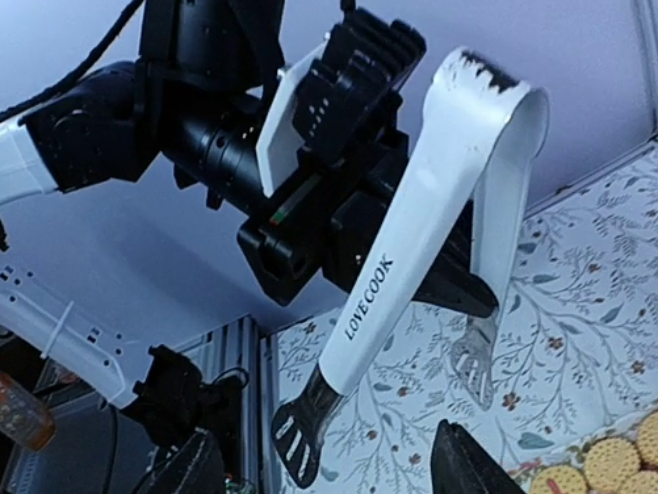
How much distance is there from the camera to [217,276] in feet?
2.10

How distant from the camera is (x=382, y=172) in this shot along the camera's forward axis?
0.19 meters

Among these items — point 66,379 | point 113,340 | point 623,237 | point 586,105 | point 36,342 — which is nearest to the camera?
point 36,342

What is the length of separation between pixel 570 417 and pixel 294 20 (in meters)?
0.49

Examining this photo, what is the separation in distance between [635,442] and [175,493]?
37.2cm

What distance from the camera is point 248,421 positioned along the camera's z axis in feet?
1.69

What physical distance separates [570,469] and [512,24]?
49.4cm

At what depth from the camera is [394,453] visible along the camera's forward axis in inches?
15.77

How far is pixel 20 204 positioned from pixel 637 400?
775mm

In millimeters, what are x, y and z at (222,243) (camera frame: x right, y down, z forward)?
(-148, -4, 610)

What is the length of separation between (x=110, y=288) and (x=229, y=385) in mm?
246

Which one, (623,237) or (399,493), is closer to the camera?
(399,493)

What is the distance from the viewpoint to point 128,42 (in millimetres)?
440

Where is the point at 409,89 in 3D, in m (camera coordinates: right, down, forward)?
(0.099, -0.191, 0.517)

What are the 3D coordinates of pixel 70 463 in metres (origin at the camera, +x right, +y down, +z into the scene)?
(-0.413, 0.355, 0.582)

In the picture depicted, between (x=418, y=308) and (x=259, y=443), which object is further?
(x=418, y=308)

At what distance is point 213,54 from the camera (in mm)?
198

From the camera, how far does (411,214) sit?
123 millimetres

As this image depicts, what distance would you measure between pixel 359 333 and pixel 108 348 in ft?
1.12

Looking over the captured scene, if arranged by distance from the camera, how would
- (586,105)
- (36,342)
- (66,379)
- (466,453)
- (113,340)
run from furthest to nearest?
(66,379)
(586,105)
(113,340)
(36,342)
(466,453)

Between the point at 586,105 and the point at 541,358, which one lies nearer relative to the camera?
the point at 541,358

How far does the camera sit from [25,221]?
0.55 m

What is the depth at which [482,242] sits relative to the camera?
17.1 centimetres
